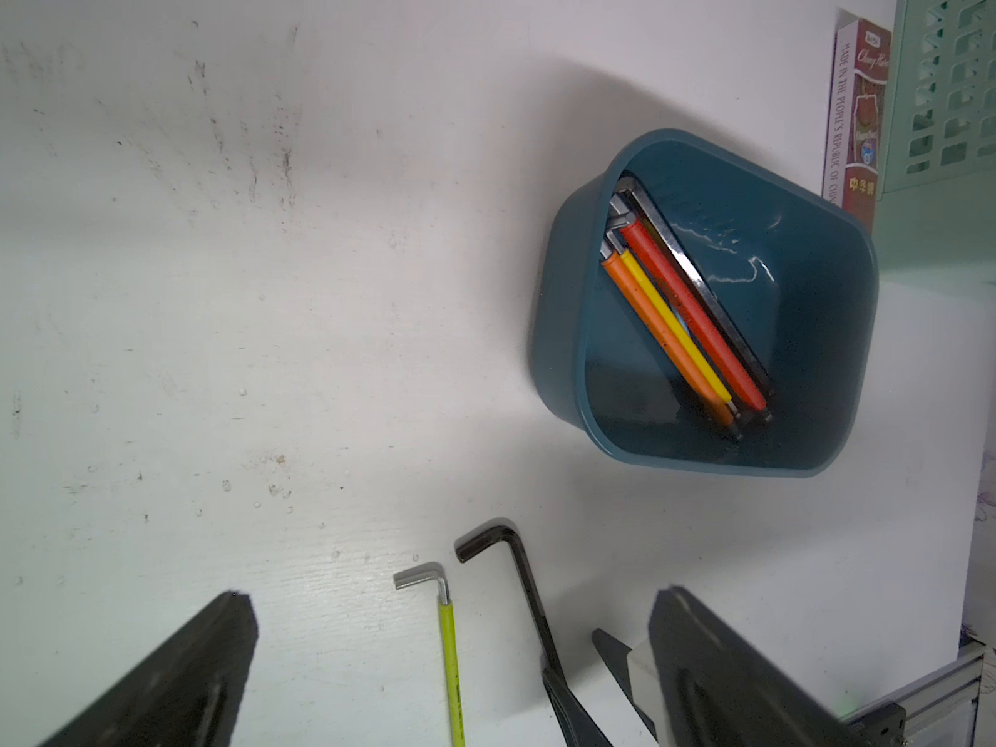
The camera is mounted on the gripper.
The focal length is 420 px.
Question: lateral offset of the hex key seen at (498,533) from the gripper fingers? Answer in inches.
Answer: Probably 1 inch to the right.

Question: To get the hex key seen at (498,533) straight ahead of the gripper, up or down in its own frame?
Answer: The gripper should go down.

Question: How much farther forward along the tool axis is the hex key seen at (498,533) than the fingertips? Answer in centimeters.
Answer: It's 14 centimeters.

